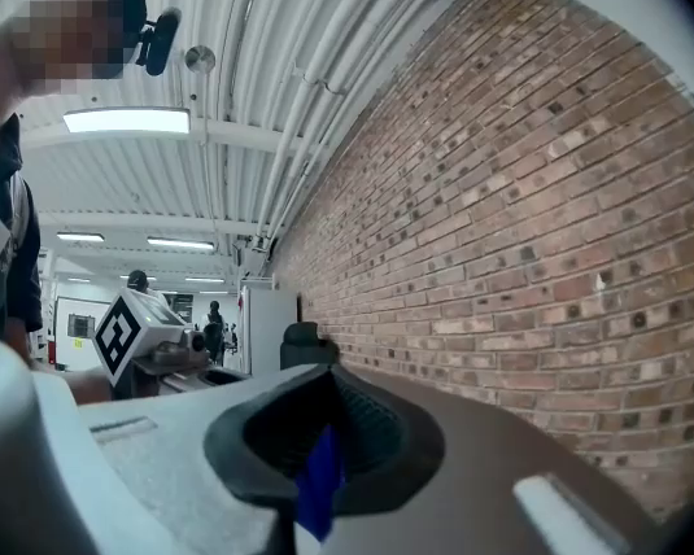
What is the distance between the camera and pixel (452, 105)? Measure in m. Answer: ~0.59 metres.
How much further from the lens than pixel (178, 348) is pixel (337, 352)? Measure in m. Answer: ~1.21 metres.
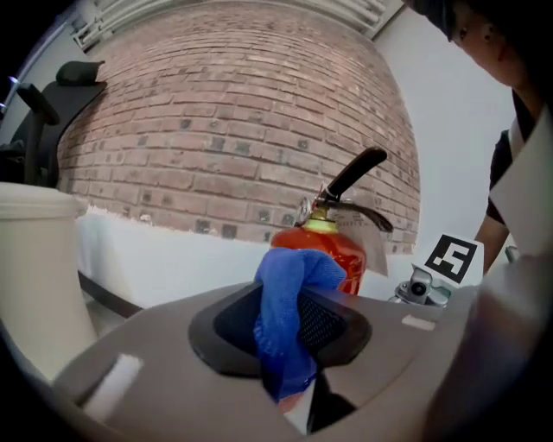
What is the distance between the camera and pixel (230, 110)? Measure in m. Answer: ~0.34 metres.
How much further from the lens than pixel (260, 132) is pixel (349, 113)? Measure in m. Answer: ~0.06 metres.
